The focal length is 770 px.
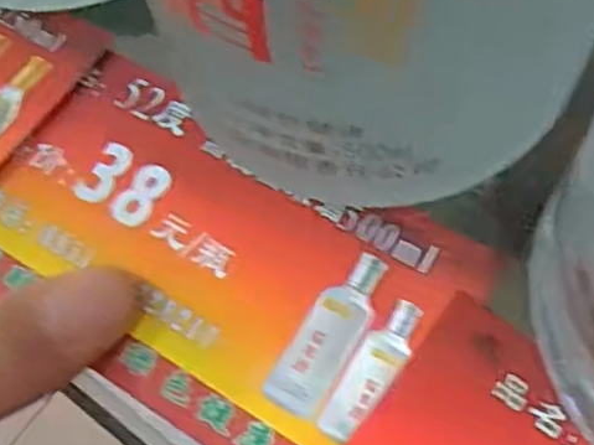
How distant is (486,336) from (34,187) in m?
0.081

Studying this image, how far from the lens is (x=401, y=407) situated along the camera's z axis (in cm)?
11.8

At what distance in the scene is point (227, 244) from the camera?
0.131 metres

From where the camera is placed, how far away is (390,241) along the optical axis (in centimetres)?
12.9

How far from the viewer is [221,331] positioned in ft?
0.407

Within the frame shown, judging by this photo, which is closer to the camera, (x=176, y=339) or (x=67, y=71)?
(x=176, y=339)

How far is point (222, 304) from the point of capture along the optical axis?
0.127m

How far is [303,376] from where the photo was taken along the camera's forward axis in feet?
0.397

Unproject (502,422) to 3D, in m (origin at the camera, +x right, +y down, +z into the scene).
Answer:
(0.030, 0.029, 0.117)

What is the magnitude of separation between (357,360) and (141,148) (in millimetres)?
53

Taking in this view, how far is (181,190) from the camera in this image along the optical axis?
13.4cm

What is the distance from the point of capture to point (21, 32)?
14.7 cm

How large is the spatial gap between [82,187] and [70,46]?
31mm

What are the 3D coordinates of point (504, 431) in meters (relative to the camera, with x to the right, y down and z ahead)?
(0.030, 0.030, 0.117)

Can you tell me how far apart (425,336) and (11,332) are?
0.063 metres

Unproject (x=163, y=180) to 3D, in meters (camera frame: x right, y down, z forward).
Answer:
(-0.024, -0.007, 0.136)

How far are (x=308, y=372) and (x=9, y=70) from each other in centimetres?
8.1

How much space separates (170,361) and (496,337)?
0.167ft

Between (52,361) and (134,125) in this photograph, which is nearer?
(52,361)

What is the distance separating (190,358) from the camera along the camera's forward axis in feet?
0.403
